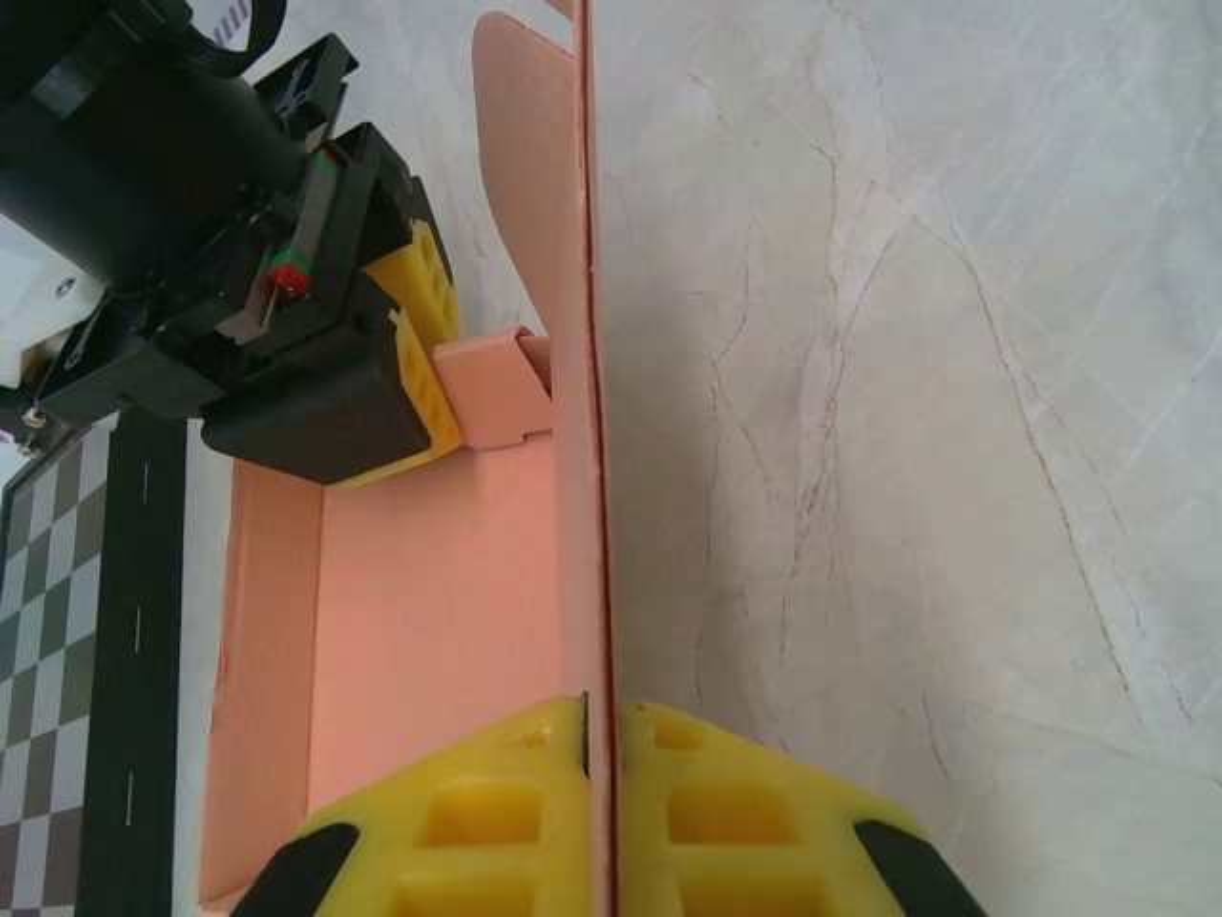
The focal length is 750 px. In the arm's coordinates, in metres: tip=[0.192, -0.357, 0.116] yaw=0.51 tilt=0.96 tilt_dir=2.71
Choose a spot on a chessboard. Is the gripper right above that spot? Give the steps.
Chessboard: pixel (90, 539)
Going straight down, the gripper lands at: (888, 708)
Error right in the picture ≈ -0.392 m
Error up in the picture ≈ 0.075 m
Picture right, in the arm's axes = (cos(yaw), sin(yaw)) = (cos(0.51), sin(0.51)) = (0.873, 0.488)
Picture up, in the arm's axes = (-sin(yaw), cos(yaw)) = (-0.488, 0.873)
Move = error right × picture right + error up × picture up = -0.392 × (0.873, 0.488) + 0.075 × (-0.488, 0.873) = (-0.379, -0.126) m
New position = tip + move = (0.192, -0.357) + (-0.379, -0.126) = (-0.187, -0.483) m
Distance to move = √((-0.379)² + (-0.126)²) = 0.399 m
Lined up (within 0.02 m)? 0.399 ≥ 0.02, so no
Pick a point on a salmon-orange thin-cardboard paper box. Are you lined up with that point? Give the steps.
Salmon-orange thin-cardboard paper box: pixel (405, 610)
Going straight down, the gripper lands at: (888, 708)
Error right in the picture ≈ -0.124 m
Error up in the picture ≈ 0.026 m
Picture right, in the arm's axes = (cos(yaw), sin(yaw)) = (cos(0.51), sin(0.51)) = (0.873, 0.488)
Picture up, in the arm's axes = (-sin(yaw), cos(yaw)) = (-0.488, 0.873)
Move = error right × picture right + error up × picture up = -0.124 × (0.873, 0.488) + 0.026 × (-0.488, 0.873) = (-0.121, -0.038) m
New position = tip + move = (0.192, -0.357) + (-0.121, -0.038) = (0.071, -0.395) m
Distance to move = √((-0.121)² + (-0.038)²) = 0.127 m
Lined up (within 0.02 m)? 0.127 ≥ 0.02, so no
